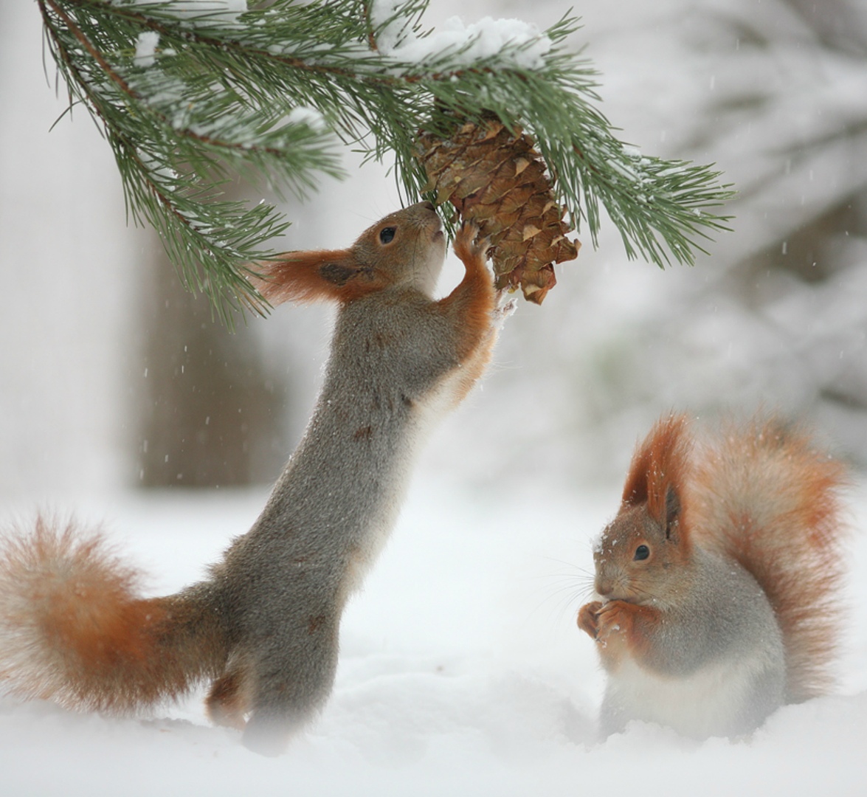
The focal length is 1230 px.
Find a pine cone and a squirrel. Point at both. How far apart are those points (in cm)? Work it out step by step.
Pine cone: pixel (502, 201), depth ≈ 61.6 cm
Squirrel: pixel (718, 579), depth ≈ 69.6 cm
Difference in the image plane ≈ 23.8 cm
Depth difference = 69.6 − 61.6 = 8.0 cm
Total distance = √(difference in the image plane² + depth difference²) = √(23.8² + 8.0²) = 25.1 cm
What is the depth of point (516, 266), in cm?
64.2
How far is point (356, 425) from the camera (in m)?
0.703
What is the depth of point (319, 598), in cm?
65.1
